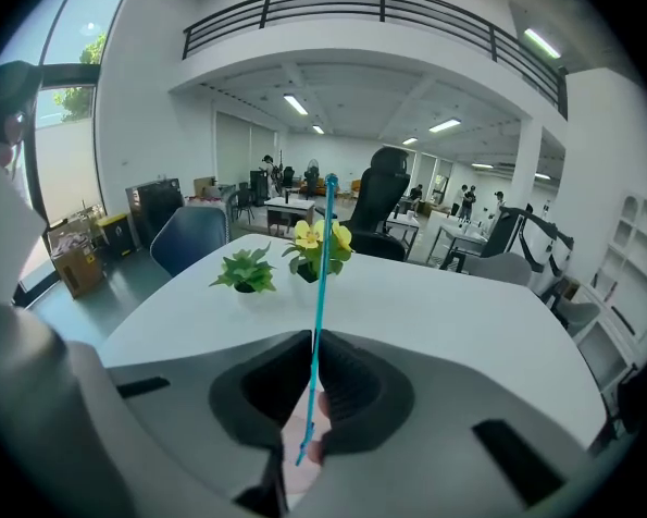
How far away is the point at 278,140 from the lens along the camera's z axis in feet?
15.083

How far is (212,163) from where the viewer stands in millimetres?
2785

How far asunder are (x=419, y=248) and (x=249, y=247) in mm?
3366

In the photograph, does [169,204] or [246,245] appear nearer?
[246,245]

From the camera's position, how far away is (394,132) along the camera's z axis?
3.883 m

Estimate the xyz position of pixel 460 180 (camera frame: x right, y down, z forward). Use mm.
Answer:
(4725, -2628, 4358)

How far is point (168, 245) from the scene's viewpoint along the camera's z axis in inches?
21.39

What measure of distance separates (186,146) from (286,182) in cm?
340.1

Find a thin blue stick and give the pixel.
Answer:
(322, 292)

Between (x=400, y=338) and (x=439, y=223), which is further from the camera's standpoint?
(x=439, y=223)

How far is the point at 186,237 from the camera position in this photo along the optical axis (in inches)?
21.37

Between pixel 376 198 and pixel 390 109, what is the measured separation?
3404mm

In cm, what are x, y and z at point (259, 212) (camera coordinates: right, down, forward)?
(-165.5, -119.0, 395.6)

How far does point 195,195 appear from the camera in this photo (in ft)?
8.579

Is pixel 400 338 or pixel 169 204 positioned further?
pixel 169 204

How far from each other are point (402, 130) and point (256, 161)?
14.439ft

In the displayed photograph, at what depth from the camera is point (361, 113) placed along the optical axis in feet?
10.290

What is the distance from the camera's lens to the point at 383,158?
894 millimetres
